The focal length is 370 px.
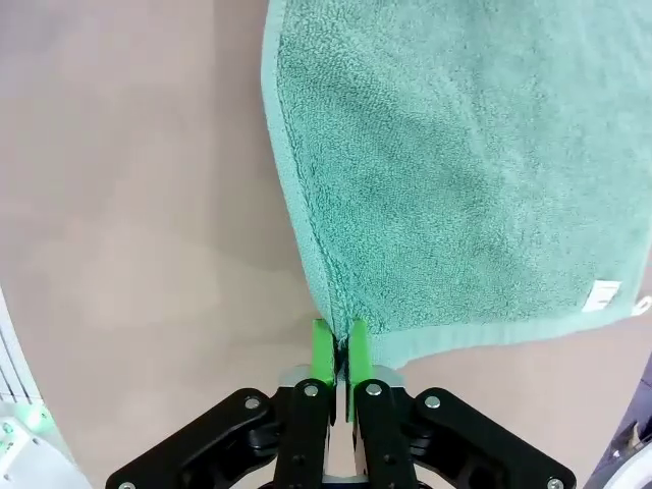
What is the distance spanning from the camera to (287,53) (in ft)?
0.498

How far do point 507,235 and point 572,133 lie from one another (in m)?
0.089

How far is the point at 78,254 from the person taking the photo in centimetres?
17.2

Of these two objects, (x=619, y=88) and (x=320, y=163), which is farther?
(x=619, y=88)

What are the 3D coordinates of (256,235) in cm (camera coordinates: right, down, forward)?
(-3.7, -0.8, 18.7)

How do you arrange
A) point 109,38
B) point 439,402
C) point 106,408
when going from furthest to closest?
point 106,408 → point 109,38 → point 439,402

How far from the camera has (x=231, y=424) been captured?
0.092m

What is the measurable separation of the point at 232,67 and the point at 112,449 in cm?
26.8

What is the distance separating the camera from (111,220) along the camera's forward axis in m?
0.171

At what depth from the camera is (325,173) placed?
0.550 ft

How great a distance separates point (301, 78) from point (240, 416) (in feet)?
0.455

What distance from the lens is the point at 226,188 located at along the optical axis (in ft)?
0.582

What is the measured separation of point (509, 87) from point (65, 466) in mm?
619

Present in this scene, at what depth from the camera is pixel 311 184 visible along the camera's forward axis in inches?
6.61

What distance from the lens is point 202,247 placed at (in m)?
0.184

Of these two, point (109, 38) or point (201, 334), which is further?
point (201, 334)

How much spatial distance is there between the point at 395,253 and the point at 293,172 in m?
0.064

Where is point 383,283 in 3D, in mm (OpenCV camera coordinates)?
(28, 16, 186)

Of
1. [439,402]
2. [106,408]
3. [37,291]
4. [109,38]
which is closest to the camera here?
[439,402]

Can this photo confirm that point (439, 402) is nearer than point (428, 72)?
Yes

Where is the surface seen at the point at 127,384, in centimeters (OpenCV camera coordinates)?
(-12.7, 8.4, 19.9)

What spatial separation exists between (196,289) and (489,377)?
0.210m

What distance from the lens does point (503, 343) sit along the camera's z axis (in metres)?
0.230
